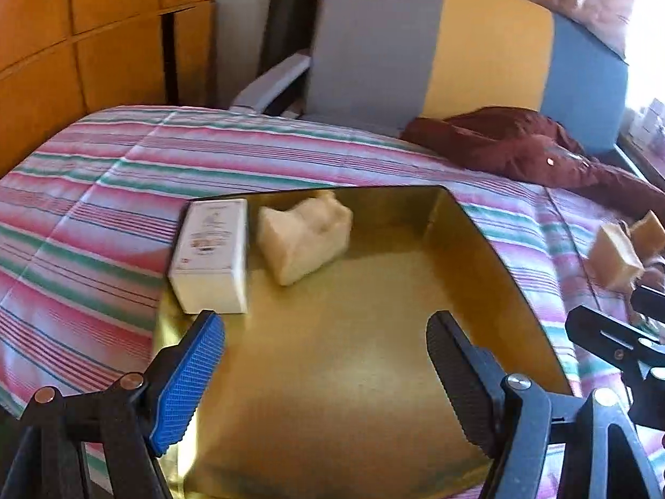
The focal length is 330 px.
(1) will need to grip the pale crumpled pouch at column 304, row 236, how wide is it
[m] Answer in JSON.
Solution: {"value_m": 0.061}
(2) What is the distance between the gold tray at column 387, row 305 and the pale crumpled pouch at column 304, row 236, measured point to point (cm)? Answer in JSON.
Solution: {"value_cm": 9.5}
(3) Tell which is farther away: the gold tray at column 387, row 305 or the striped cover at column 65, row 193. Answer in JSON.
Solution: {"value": "striped cover"}
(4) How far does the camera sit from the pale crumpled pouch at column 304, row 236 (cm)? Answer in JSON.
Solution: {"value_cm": 27.5}
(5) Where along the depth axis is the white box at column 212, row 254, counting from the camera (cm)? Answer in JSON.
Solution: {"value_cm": 24.0}
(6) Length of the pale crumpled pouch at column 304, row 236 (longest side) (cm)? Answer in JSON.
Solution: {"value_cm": 8.7}
